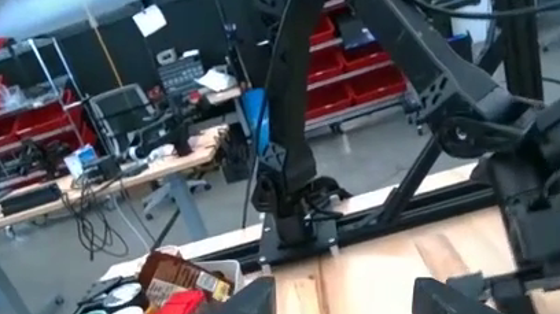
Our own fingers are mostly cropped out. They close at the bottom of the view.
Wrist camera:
[INFO] sideways and up-down gripper shift to the red-lidded container seen at (x=180, y=313): 14.7 cm to the left, 19.8 cm down
[INFO] remaining stroke from the jaw tips to the red-lidded container seen at (x=180, y=313): 31.7 cm
